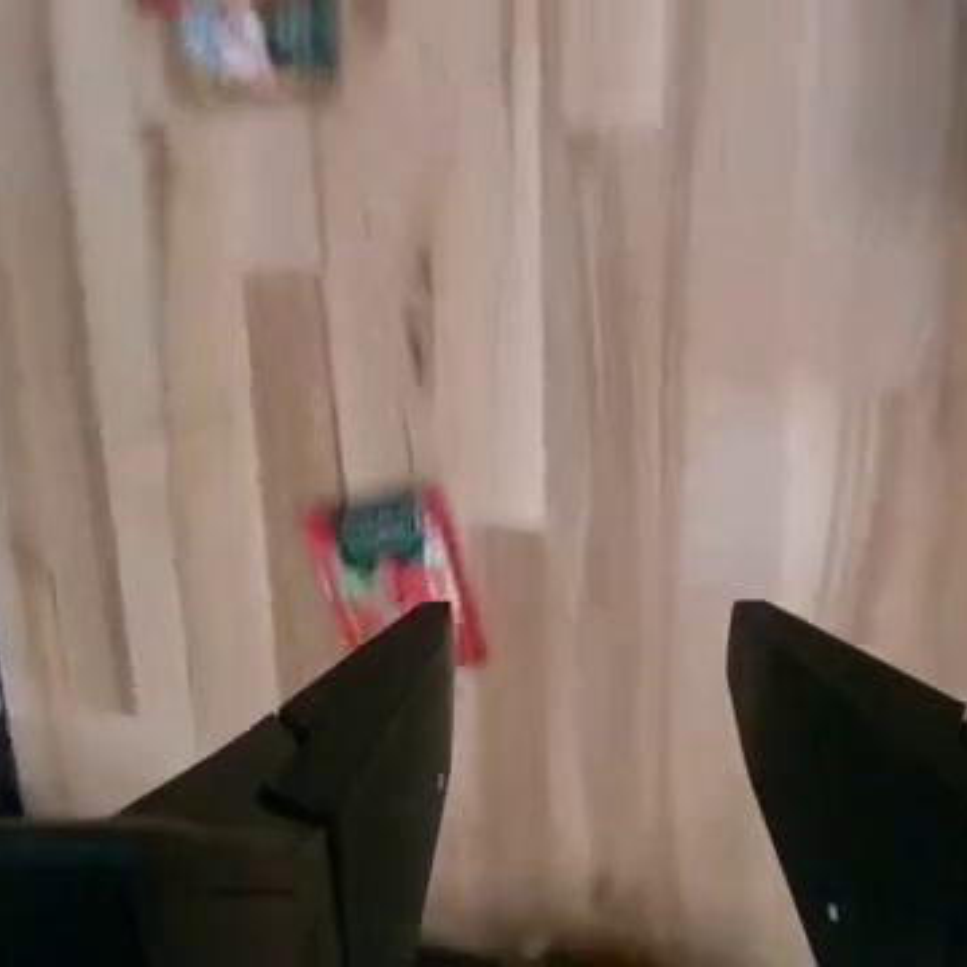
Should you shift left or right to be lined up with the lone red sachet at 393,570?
left
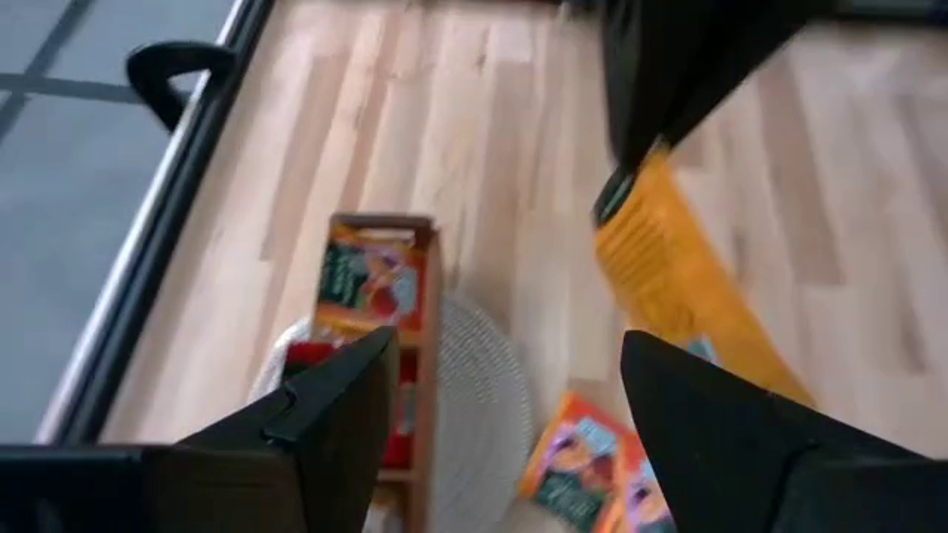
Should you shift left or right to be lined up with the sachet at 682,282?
right
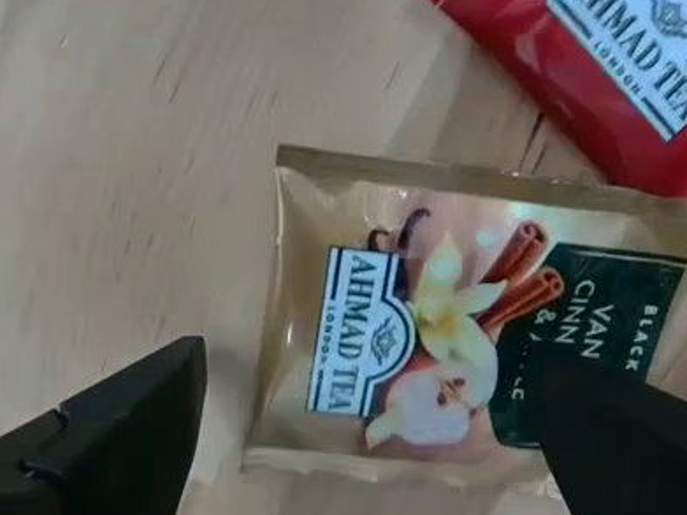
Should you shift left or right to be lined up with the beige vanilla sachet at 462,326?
right
